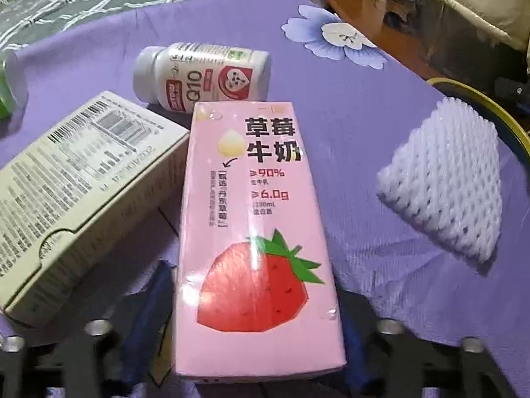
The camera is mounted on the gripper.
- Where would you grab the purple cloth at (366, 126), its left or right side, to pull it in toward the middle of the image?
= left
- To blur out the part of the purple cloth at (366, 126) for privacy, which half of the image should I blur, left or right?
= right
